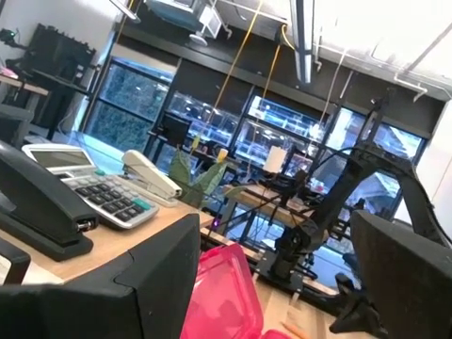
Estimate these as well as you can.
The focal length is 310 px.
<question>Which way is the black stapler at column 34, row 207, left or right of the gripper jaws?</question>
<answer>left</answer>
<question>How much further along its pointing direction must the tool tip go to reach the level of the black stapler at column 34, row 207?</question>
<answer>Approx. 12.6 centimetres.</answer>
